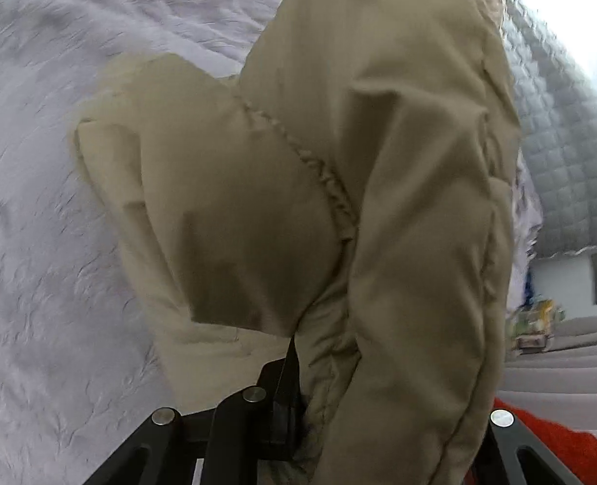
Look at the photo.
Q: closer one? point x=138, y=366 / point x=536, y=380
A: point x=138, y=366
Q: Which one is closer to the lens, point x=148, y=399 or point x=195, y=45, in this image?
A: That would be point x=148, y=399.
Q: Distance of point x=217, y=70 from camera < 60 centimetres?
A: yes
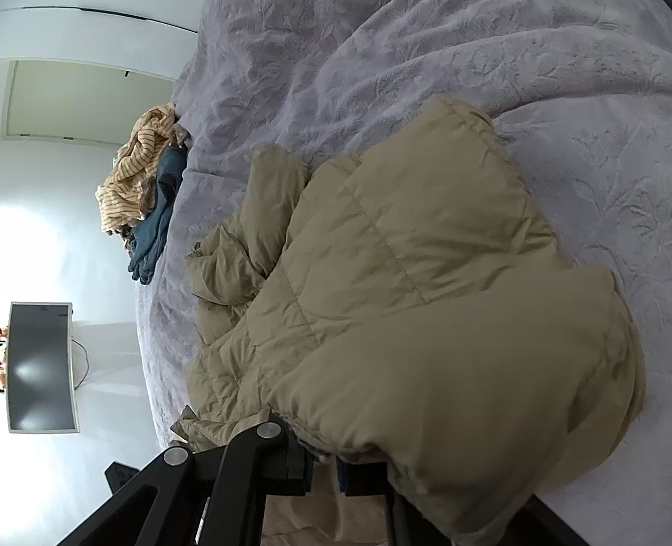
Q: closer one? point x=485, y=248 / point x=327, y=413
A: point x=327, y=413
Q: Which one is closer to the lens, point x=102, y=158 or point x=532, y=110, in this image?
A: That would be point x=532, y=110.
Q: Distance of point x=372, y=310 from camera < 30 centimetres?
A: yes
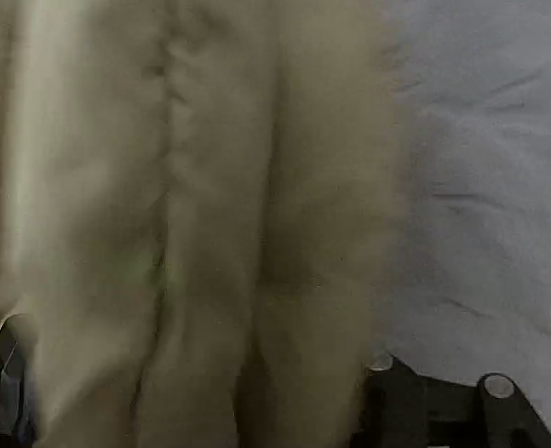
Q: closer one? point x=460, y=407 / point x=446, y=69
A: point x=460, y=407
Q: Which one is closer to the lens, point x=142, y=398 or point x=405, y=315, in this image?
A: That would be point x=142, y=398.
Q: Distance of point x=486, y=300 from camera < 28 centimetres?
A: yes
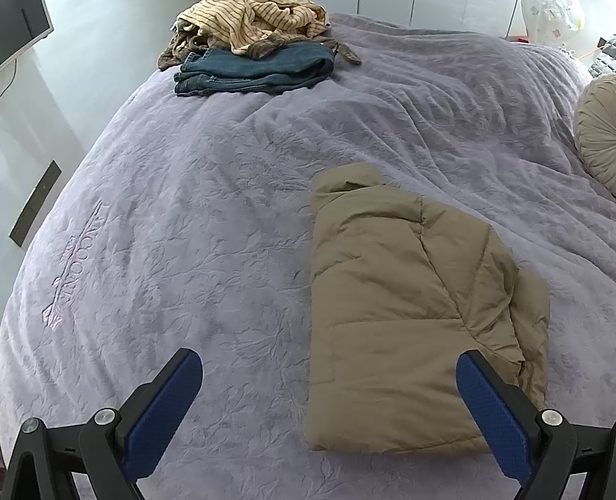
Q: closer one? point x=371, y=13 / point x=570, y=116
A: point x=570, y=116
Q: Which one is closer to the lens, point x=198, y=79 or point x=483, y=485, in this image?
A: That would be point x=483, y=485.
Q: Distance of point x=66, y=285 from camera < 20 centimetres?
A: no
